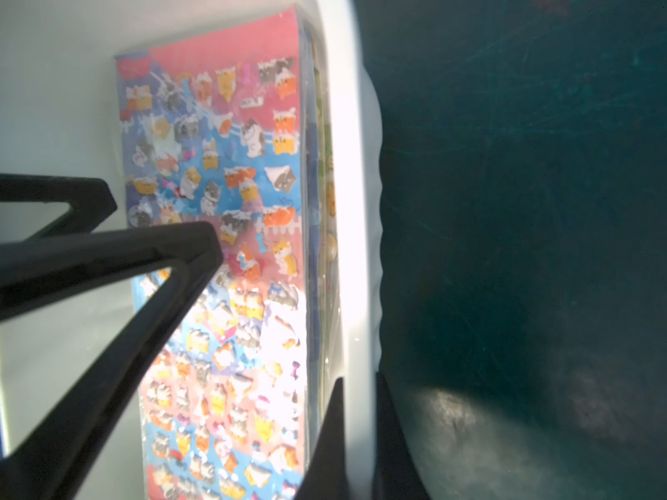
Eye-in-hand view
The segment joining point (x=658, y=349) and the cat-patterned sheet near (x=214, y=173) has a length of 0.162 m.
The distance between the camera and the cat-patterned sheet near (x=214, y=173) comes out to 0.108 m.
The estimated depth of point (x=658, y=349) from the camera is 0.087 m.
The camera is separated from point (x=22, y=199) by 0.105 m.
